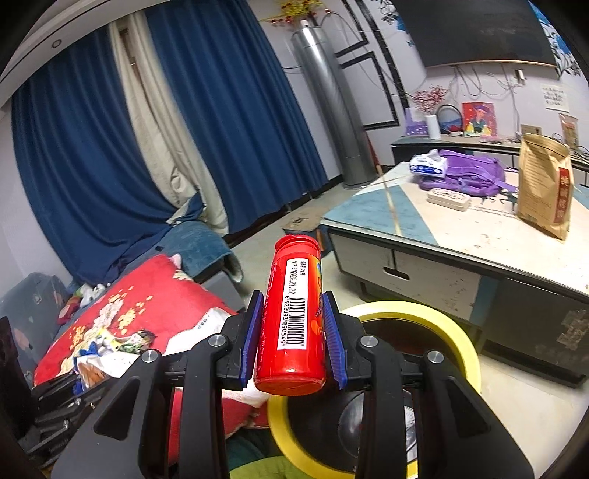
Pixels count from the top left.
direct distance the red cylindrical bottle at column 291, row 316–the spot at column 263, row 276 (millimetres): 1386
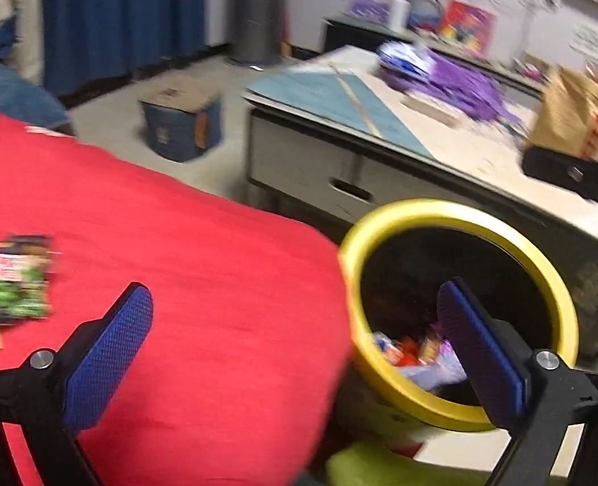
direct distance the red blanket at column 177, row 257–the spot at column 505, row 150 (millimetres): 790
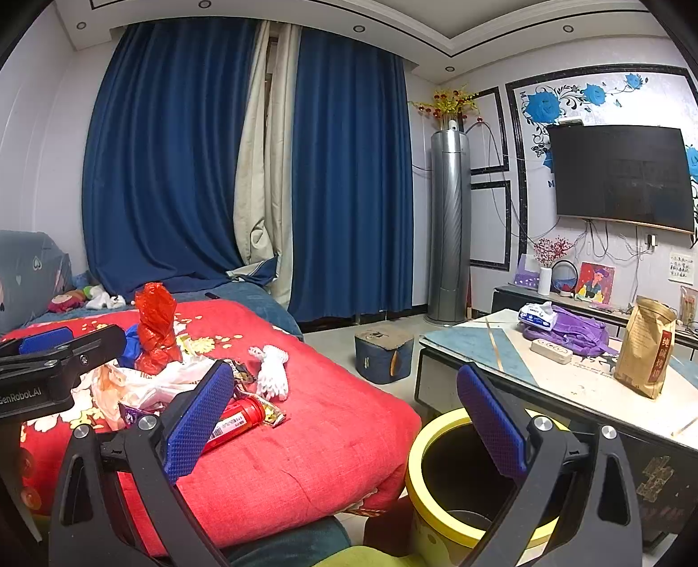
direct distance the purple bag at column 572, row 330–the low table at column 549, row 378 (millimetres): 355
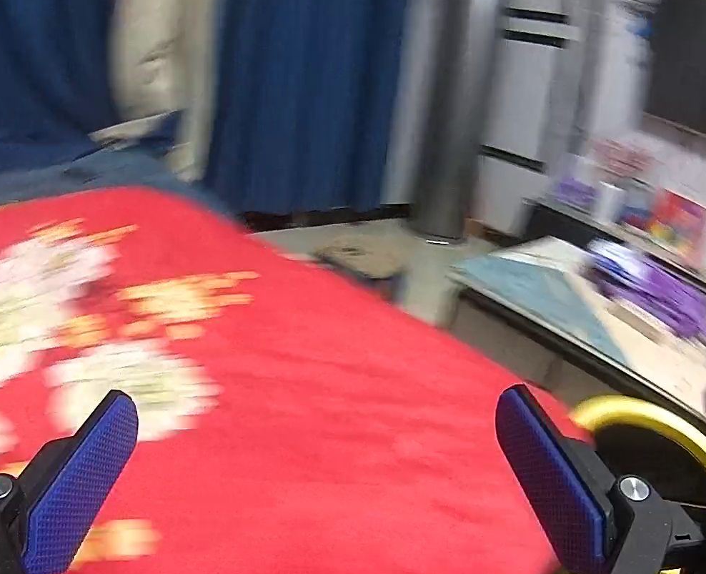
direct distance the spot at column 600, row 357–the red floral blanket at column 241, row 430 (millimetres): 728
